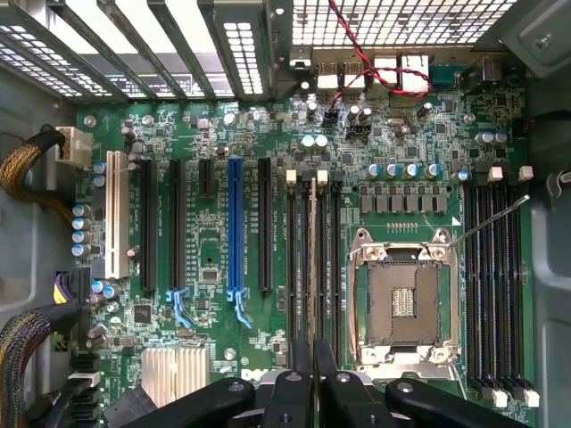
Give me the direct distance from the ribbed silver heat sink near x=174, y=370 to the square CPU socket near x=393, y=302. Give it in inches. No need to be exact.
6
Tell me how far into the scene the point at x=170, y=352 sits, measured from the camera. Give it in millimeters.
239
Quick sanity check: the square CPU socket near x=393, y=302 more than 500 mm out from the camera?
No.
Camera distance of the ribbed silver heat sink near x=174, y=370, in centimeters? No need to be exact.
24
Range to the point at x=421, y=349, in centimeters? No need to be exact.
24
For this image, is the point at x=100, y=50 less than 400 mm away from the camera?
Yes.
